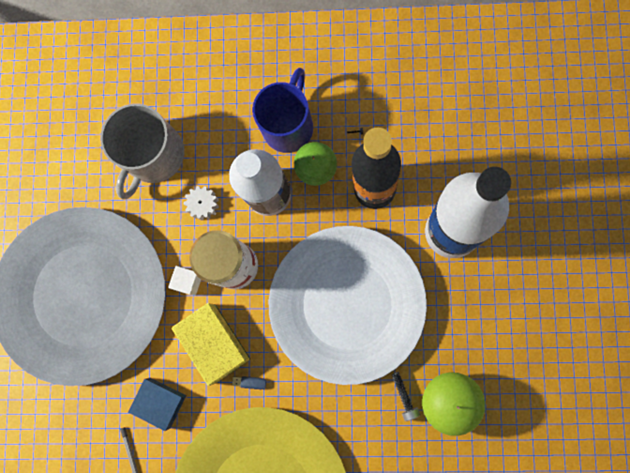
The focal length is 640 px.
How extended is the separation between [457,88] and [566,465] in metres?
0.536

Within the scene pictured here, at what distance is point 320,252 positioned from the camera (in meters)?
0.888

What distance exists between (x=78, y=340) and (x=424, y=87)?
0.608 m

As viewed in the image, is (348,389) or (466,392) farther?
(348,389)

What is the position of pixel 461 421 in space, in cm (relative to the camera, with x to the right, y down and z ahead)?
(18.1, 22.9, 78.4)

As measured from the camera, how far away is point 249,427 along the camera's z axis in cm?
86.2

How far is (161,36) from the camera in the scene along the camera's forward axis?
966mm

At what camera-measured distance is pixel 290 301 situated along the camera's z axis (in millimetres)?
882

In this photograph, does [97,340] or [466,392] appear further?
[97,340]

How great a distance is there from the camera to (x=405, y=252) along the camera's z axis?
0.866m

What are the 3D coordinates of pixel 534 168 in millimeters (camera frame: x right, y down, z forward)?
(310, -96, 892)

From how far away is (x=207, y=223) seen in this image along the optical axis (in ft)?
3.015

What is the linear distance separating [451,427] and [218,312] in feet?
1.124

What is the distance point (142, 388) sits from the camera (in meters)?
0.867

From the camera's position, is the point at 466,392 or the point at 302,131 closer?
the point at 466,392

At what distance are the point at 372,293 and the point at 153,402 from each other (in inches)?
12.98

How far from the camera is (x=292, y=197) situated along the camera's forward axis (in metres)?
0.914
